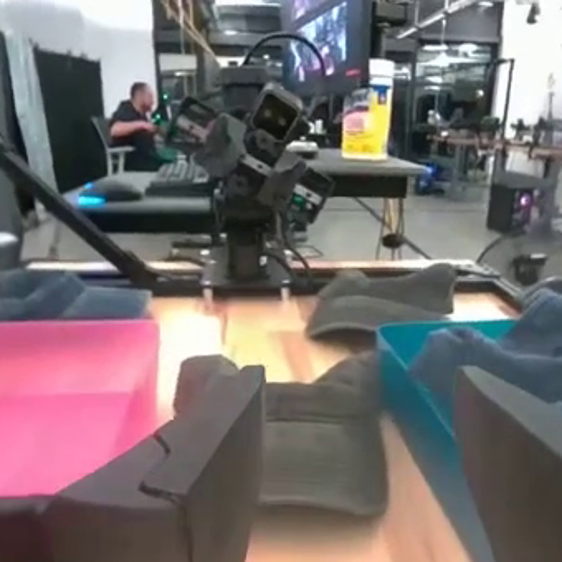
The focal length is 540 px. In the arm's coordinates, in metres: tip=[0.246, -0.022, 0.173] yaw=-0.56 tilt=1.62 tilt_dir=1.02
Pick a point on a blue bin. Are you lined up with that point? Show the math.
Blue bin: pixel (420, 410)
Going straight down, the gripper lands: below the picture
Error right in the picture: about 0.068 m
Error up in the picture: about 0.238 m
Picture right, in the arm's axes = (cos(yaw), sin(yaw)) = (cos(-0.56), sin(-0.56)) = (0.847, -0.531)
Picture up, in the arm's axes = (-sin(yaw), cos(yaw)) = (0.531, 0.847)
Move = error right * picture right + error up * picture up = 0.068 * (0.847, -0.531) + 0.238 * (0.531, 0.847) = (0.184, 0.165) m
Target = tip + move = (0.246, -0.022) + (0.184, 0.165) = (0.430, 0.143) m
Length of the move = sqrt(0.184^2 + 0.165^2) = 0.247 m
Lined up (within 0.02 m)? 0.247 >= 0.02, so no
